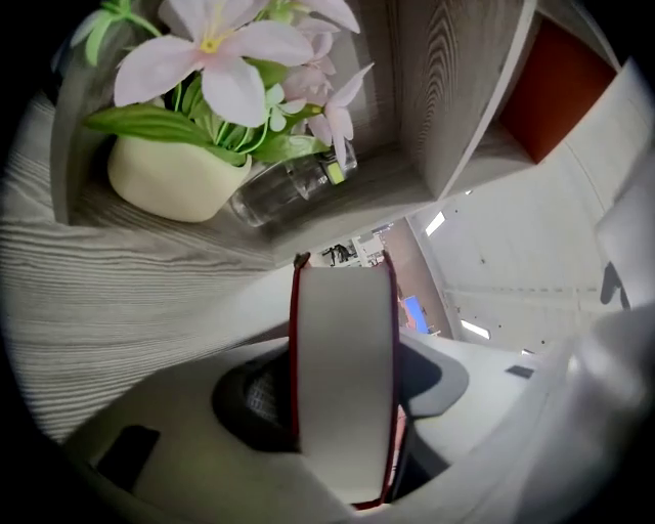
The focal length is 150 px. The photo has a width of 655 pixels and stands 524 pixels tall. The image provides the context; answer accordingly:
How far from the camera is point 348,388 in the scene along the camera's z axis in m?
0.073

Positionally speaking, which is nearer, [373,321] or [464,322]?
[373,321]

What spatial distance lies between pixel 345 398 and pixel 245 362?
0.059 metres

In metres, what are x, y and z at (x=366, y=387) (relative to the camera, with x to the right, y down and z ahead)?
(0.019, 0.073, 0.072)

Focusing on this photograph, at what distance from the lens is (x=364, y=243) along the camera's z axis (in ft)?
7.786

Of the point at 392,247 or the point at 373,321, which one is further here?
the point at 392,247

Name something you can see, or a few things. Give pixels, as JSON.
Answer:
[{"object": "glass bottle", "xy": [292, 184]}]

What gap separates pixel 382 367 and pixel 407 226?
5437 millimetres

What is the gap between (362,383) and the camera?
7.3cm

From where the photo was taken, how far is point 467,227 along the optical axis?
2.429m

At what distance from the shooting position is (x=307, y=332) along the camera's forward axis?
0.280 ft

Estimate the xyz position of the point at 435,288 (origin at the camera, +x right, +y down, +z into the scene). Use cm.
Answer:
(337.0, 93.5, 449.9)

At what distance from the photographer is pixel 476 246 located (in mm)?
2333

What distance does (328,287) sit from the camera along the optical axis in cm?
9.4

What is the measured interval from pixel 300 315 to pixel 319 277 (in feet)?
0.085

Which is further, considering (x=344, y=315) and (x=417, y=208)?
(x=417, y=208)

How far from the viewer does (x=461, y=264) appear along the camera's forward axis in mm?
3105

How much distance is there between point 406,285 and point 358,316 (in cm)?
527.8
